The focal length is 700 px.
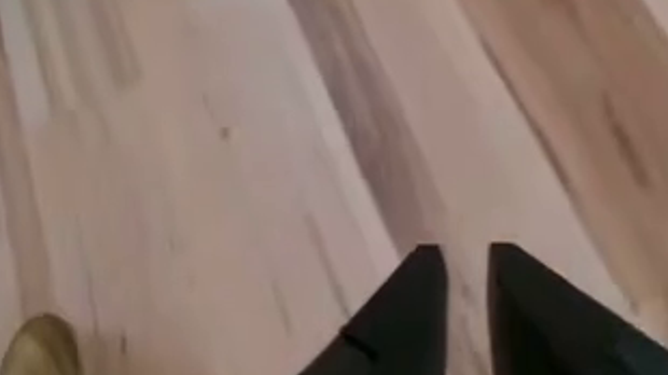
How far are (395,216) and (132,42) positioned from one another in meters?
0.101

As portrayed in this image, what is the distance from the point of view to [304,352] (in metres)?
0.176

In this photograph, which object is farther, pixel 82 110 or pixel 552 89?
pixel 82 110

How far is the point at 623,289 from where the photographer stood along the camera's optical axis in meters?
0.160

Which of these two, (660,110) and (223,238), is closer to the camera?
(660,110)

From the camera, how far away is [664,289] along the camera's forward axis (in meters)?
0.157

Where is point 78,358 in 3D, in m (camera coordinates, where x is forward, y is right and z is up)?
(0.190, -0.066, -0.044)

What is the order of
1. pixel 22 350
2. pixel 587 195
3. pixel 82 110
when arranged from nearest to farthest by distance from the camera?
pixel 587 195, pixel 22 350, pixel 82 110

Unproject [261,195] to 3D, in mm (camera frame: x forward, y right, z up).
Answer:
(191, -19, -2)

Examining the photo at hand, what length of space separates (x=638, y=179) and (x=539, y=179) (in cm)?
2.4

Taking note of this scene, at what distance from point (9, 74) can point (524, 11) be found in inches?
6.25

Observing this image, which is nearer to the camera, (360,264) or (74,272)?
(360,264)

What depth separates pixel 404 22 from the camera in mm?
196

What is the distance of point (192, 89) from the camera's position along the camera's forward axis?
0.207 metres

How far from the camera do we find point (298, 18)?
0.206 m

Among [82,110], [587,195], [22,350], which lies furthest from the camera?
[82,110]

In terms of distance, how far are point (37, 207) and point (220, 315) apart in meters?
0.066

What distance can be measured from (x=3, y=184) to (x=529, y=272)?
0.569ft

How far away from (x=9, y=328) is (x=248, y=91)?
0.091m

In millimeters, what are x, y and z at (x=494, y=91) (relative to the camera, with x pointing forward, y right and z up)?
(183, 43, 26)

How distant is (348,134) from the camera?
19.0 centimetres

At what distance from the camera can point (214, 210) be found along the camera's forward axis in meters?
0.194

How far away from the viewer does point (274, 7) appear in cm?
20.9
